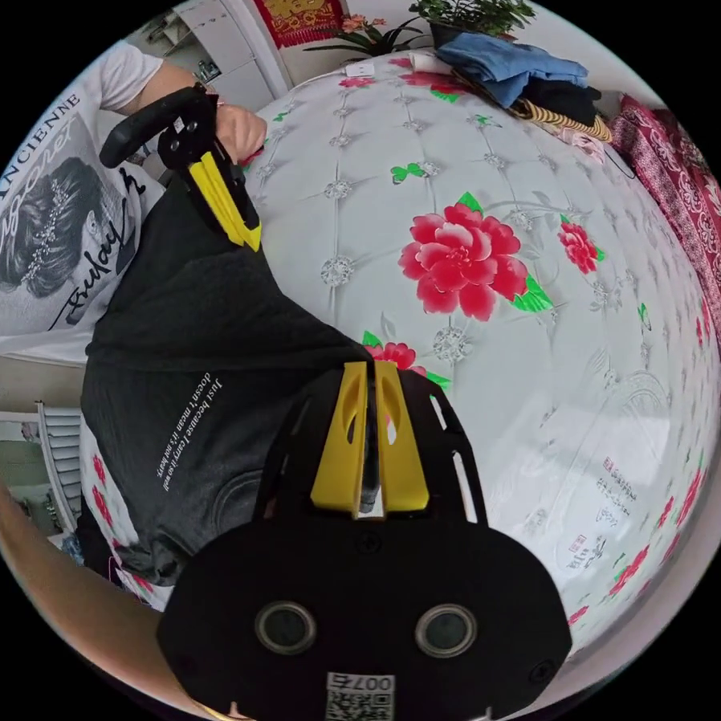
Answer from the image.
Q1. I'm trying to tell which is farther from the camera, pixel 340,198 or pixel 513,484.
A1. Pixel 340,198 is more distant.

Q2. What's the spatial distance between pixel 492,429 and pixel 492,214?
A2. That's roughly 21.9 cm.

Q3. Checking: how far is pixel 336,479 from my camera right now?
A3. Looks like 6.3 cm.

